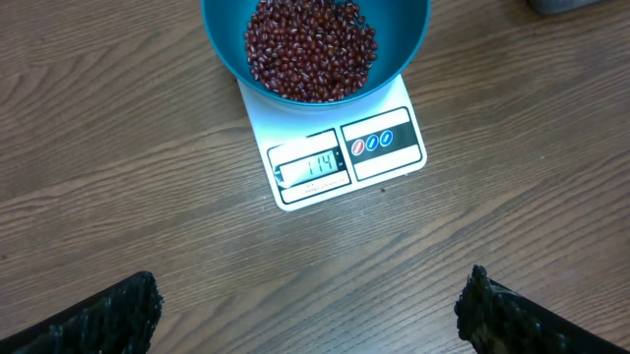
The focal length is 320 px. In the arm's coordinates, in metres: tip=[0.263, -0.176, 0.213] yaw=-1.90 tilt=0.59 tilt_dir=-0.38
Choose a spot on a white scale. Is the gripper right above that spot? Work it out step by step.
White scale: at (336, 148)
Spot straight below the gripper: (307, 242)
Gap right in the picture: about 0.027 m
Gap up in the picture: about 0.088 m
Picture right, in the arm's axes = (cos(yaw), sin(yaw)) = (cos(-1.90), sin(-1.90)) = (-0.323, -0.946)
Picture up, in the arm's axes = (-sin(yaw), cos(yaw)) = (0.946, -0.323)
Move = gap right * picture right + gap up * picture up = 0.027 * (-0.323, -0.946) + 0.088 * (0.946, -0.323) = (0.075, -0.054) m
New position = tip + move = (0.263, -0.176) + (0.075, -0.054) = (0.338, -0.230) m
Distance to move = sqrt(0.075^2 + (-0.054)^2) = 0.092 m
Lined up (within 0.02 m)? 0.092 >= 0.02, so no
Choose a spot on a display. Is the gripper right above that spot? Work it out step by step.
Display: at (311, 167)
Spot straight below the gripper: (307, 242)
Gap right in the picture: about 0.003 m
Gap up in the picture: about 0.071 m
Picture right, in the arm's axes = (cos(yaw), sin(yaw)) = (cos(-1.90), sin(-1.90)) = (-0.323, -0.946)
Picture up, in the arm's axes = (-sin(yaw), cos(yaw)) = (0.946, -0.323)
Move = gap right * picture right + gap up * picture up = 0.003 * (-0.323, -0.946) + 0.071 * (0.946, -0.323) = (0.066, -0.026) m
New position = tip + move = (0.263, -0.176) + (0.066, -0.026) = (0.329, -0.202) m
Distance to move = sqrt(0.066^2 + (-0.026)^2) = 0.071 m
Lined up (within 0.02 m)? 0.071 >= 0.02, so no
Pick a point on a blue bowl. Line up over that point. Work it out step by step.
Blue bowl: at (397, 18)
Spot straight below the gripper: (307, 242)
Gap right in the picture: about 0.076 m
Gap up in the picture: about 0.195 m
Picture right, in the arm's axes = (cos(yaw), sin(yaw)) = (cos(-1.90), sin(-1.90)) = (-0.323, -0.946)
Picture up, in the arm's axes = (-sin(yaw), cos(yaw)) = (0.946, -0.323)
Move = gap right * picture right + gap up * picture up = 0.076 * (-0.323, -0.946) + 0.195 * (0.946, -0.323) = (0.160, -0.135) m
New position = tip + move = (0.263, -0.176) + (0.160, -0.135) = (0.423, -0.311) m
Distance to move = sqrt(0.160^2 + (-0.135)^2) = 0.209 m
Lined up to begin with (within 0.02 m)? 0.209 >= 0.02, so no
